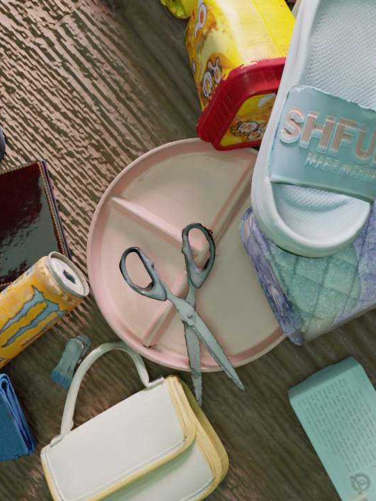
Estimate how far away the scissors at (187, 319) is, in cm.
61.4
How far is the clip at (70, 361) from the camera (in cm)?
65.0
